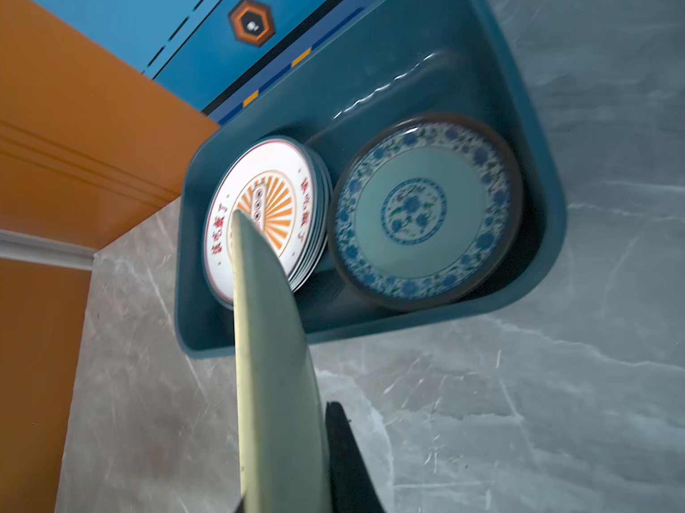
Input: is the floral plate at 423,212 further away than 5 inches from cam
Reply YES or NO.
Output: YES
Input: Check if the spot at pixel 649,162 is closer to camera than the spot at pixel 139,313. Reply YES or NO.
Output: YES
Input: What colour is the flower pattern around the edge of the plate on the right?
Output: Blue
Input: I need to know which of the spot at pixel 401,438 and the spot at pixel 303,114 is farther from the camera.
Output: The spot at pixel 303,114 is more distant.
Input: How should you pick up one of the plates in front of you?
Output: Grip it gently by the rim and keep it level.
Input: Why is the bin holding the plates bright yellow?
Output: The bin holding the plates isn't yellow; it is dark teal.
